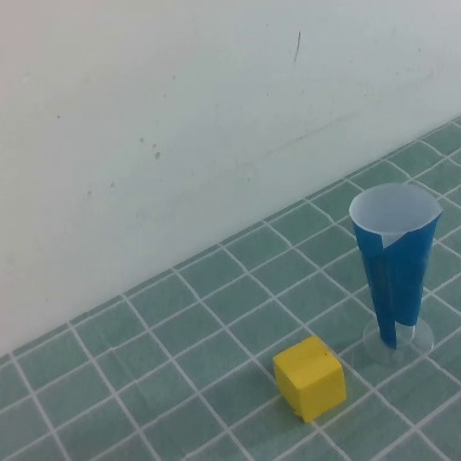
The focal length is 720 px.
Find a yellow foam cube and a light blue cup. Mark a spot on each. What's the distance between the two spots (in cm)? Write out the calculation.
Yellow foam cube: pixel (309, 371), depth ~ 49.4 cm
Light blue cup: pixel (395, 215), depth ~ 49.0 cm
Offset in the image plane ~ 12.2 cm
Depth offset = 49.4 - 49.0 = 0.4 cm
Straight-line distance = sqrt(offset in the image plane**2 + depth offset**2) = sqrt(12.2**2 + 0.4**2) = 12.2 cm
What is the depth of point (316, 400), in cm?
49.7
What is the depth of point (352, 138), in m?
0.741
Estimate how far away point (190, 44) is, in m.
0.579
